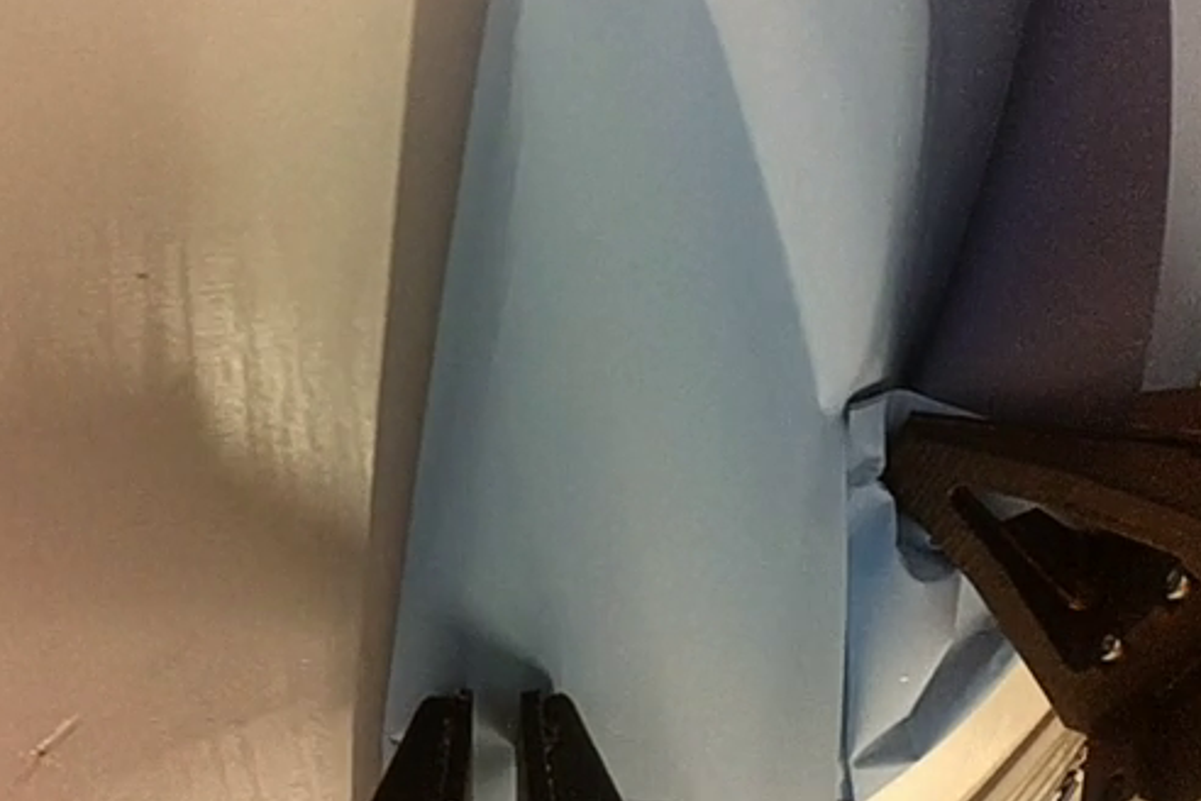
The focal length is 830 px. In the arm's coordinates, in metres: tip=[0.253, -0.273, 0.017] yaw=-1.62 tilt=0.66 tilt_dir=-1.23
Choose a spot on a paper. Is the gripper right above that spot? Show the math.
Paper: at (650, 343)
Spot straight below the gripper: (451, 671)
Offset right in the picture ≈ 0.033 m
Offset up in the picture ≈ 0.041 m
Picture right, in the arm's axes = (cos(yaw), sin(yaw)) = (cos(-1.62), sin(-1.62)) = (-0.049, -0.999)
Picture up, in the arm's axes = (-sin(yaw), cos(yaw)) = (0.999, -0.049)
Move = offset right × picture right + offset up × picture up = 0.033 × (-0.049, -0.999) + 0.041 × (0.999, -0.049) = (0.039, -0.035) m
Goal = tip + move = (0.253, -0.273) + (0.039, -0.035) = (0.292, -0.308) m
Distance to move = √(0.039² + (-0.035)²) = 0.052 m
Lined up (within 0.02 m)? 0.052 ≥ 0.02, so no
